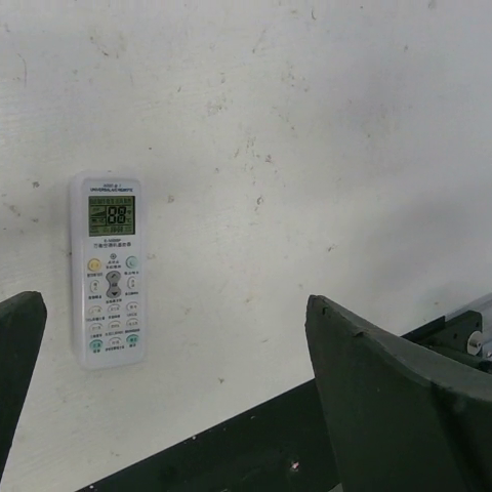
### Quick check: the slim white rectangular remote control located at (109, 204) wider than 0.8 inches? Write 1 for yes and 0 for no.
1

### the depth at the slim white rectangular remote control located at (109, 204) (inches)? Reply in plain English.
The range from the camera to the slim white rectangular remote control located at (109, 204) is 11.2 inches.

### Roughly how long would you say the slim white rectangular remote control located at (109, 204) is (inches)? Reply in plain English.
In real life, the slim white rectangular remote control located at (109, 204) is about 5.1 inches long.

